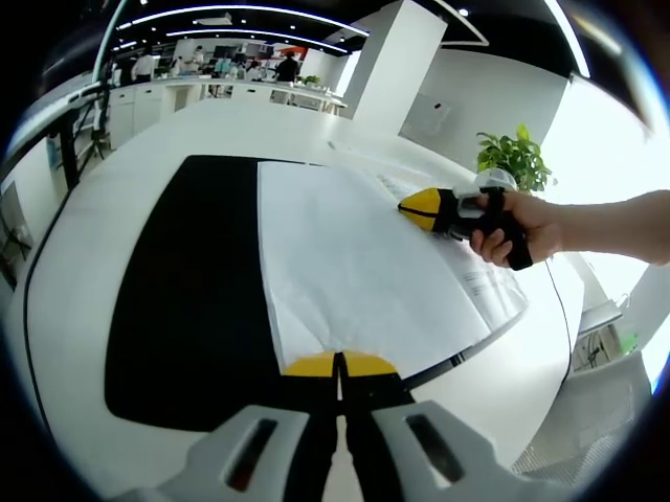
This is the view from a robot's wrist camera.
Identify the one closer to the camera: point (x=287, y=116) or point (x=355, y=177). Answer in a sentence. Of point (x=355, y=177) and point (x=287, y=116), the one nearer the lens is point (x=355, y=177).
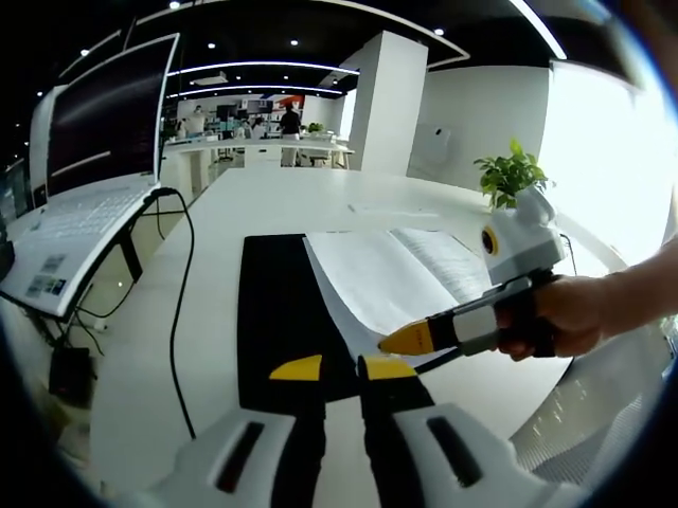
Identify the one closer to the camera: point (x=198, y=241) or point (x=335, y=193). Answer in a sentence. Of point (x=335, y=193) and point (x=198, y=241), the one nearer the lens is point (x=198, y=241).
